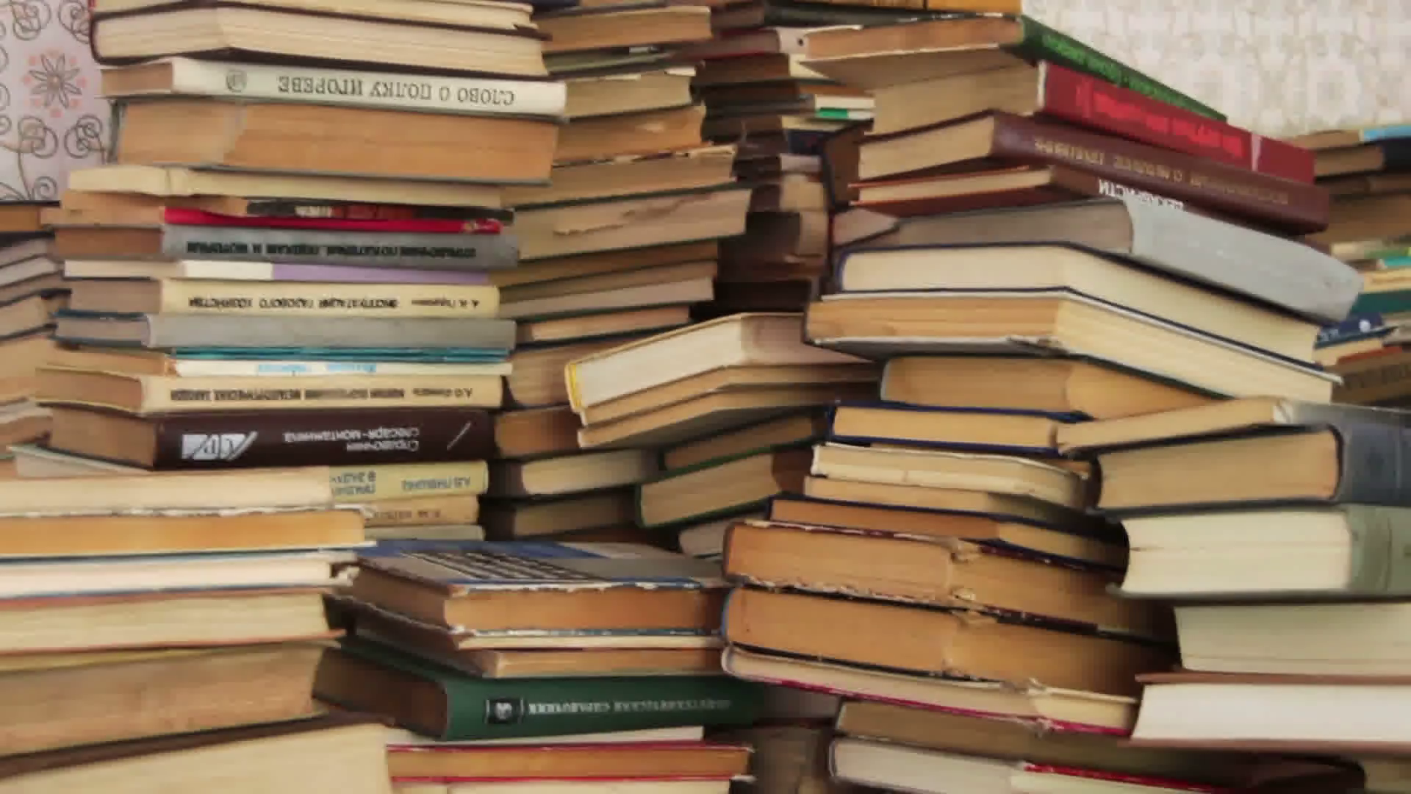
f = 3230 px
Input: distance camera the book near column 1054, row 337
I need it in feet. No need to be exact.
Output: 4 feet
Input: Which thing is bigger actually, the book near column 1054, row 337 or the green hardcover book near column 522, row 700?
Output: The book
